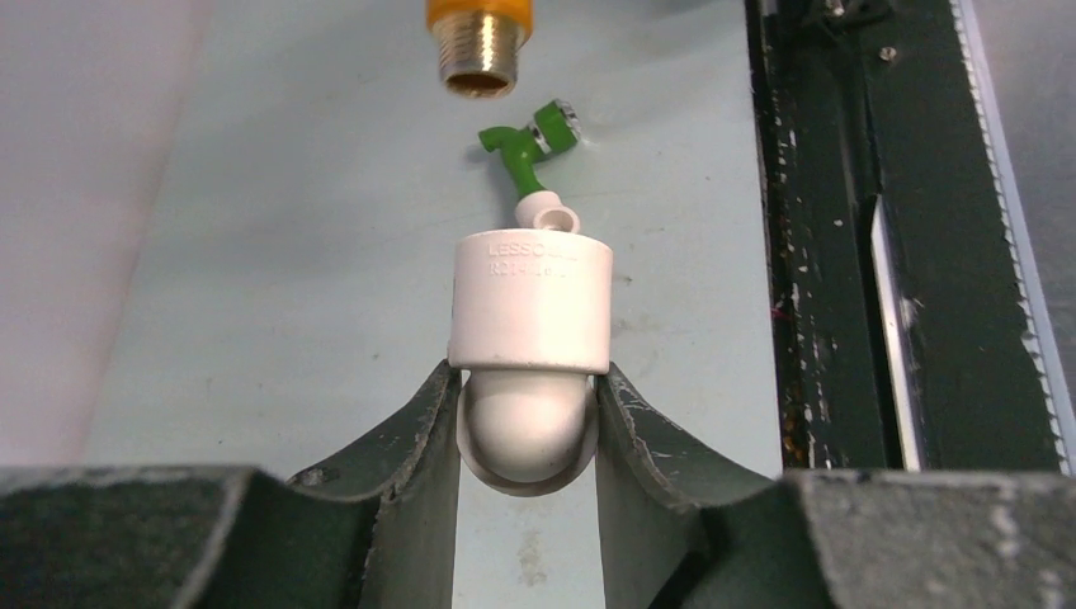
(1) If an editor dragged the two together until they overlapped, respecting occlusion by depth, which of the green tap or the white elbow fitting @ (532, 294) would get covered?
Solution: the green tap
(2) Treated as a south-up map, would the green tap lie to the south of the white elbow fitting?
Solution: yes
(3) In a nearest-first ordering of the green tap and the white elbow fitting by distance from the camera, would placing the white elbow fitting first be wrong or correct?
Solution: correct
